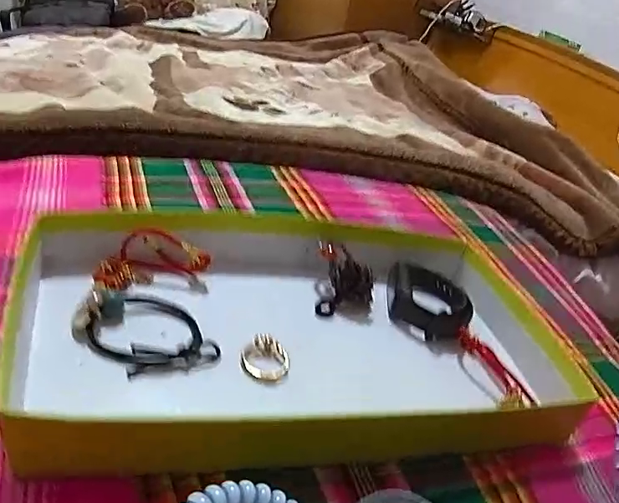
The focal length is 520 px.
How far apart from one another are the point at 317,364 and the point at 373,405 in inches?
1.31

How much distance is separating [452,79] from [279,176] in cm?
128.8

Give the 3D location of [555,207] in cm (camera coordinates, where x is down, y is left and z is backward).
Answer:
(-9.9, -41.2, -79.3)

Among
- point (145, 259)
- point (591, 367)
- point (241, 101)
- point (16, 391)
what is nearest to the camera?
point (16, 391)

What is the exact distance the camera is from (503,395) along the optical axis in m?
0.265

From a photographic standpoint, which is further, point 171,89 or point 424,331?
point 171,89

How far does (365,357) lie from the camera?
0.256 m

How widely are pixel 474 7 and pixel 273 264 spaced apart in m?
2.033

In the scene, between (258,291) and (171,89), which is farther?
(171,89)

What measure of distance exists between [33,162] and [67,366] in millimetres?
250

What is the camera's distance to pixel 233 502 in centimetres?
12.2

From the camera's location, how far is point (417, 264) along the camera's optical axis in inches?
13.52

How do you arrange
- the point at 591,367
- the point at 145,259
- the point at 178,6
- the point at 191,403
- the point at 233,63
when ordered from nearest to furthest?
1. the point at 191,403
2. the point at 145,259
3. the point at 591,367
4. the point at 233,63
5. the point at 178,6

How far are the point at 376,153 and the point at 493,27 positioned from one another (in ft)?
5.074

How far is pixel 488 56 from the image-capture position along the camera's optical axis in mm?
1832

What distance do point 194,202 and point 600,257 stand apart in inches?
29.21

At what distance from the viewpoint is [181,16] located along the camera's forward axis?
229.9 cm

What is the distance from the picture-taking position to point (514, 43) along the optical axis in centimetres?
172.3

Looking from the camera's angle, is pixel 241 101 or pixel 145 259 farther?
pixel 241 101

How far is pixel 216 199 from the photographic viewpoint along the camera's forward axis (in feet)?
1.248

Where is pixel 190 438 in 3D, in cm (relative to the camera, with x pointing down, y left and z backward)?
(6.0, 3.8, -15.5)

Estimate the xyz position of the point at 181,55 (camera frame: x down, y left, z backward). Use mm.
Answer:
(-607, 341, -1451)

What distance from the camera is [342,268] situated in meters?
0.286
